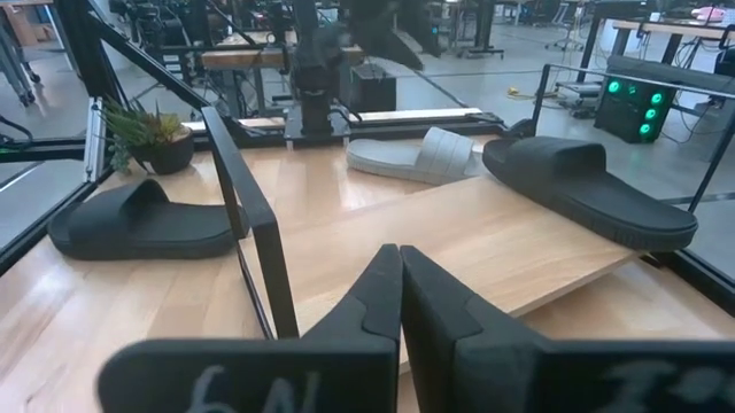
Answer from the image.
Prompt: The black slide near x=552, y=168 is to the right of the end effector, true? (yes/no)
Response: yes

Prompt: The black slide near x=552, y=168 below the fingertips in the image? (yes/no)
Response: No.

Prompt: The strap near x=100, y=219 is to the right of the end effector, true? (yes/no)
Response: no

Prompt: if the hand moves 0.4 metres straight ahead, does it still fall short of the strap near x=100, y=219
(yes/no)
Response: no

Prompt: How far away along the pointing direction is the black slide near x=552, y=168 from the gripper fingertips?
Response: 11.3 inches more.

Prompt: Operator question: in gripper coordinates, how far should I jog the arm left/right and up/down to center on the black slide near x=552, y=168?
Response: It's 7.3 inches right and 1.8 inches down.

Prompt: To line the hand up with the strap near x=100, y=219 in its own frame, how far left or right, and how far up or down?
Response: It's 11.7 inches left and 3.9 inches down.

